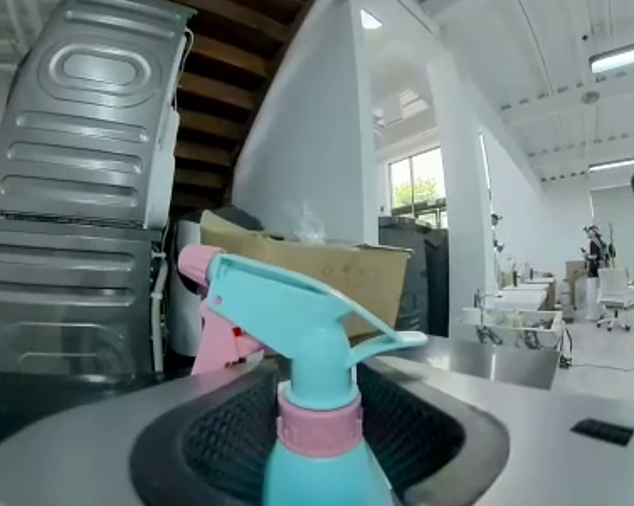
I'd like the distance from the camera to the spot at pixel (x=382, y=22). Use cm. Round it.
Roughly 130 centimeters from the viewpoint.
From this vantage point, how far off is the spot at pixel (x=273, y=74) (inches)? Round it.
61 inches or so.
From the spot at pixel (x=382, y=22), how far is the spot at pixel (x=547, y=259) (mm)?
6220 millimeters
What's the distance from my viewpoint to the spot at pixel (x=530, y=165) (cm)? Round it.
379 centimeters.
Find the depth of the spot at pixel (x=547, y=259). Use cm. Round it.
474 centimeters, roughly.
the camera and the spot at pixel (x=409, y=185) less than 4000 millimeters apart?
no
